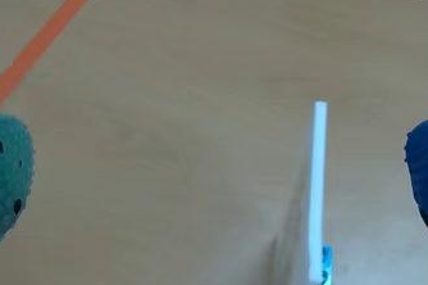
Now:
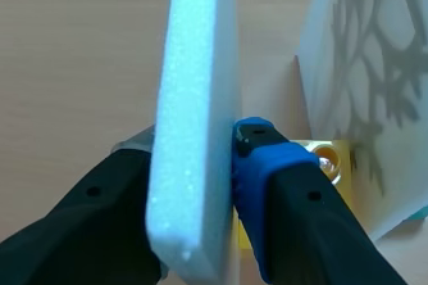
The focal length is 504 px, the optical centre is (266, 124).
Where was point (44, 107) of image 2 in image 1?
[132, 243]
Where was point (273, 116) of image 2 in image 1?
[258, 270]
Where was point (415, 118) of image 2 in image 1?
out of view
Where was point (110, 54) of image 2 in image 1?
[174, 217]
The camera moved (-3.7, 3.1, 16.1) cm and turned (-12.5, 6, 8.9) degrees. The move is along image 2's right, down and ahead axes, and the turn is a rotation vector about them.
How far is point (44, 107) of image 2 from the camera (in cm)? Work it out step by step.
Match in image 1: (132, 243)
Lens distortion: small
Corrected for the turn = (132, 243) rotated by (12.5, -6, -8.9) degrees = (91, 156)
Parallax in y = 156 - 107 = 49 px
Pixels from centre = 156 - 124 = 32 px
Depth = (focal length * move down - pixels from centre * move ahead) / parallax = (504 * 3.1 - 32 * 16.1) / 49 = (1562.4 - 515.2) / 49 = 1047.2 / 49 = 21.4 cm
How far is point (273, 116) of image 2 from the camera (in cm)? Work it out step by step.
Match in image 1: (258, 270)
Lens distortion: small
Corrected for the turn = (258, 270) rotated by (12.5, -6, -8.9) degrees = (220, 160)
Parallax in x = 220 - 273 = -53 px
Pixels from centre = 220 - 266 = -46 px
Depth = (focal length * move right - pixels from centre * move ahead) / parallax = (504 * (-3.7) - (-46) * 16.1) / (-53) = (-1864.8 - (-740.6)) / (-53) = -1124.2 / (-53) = 21.2 cm
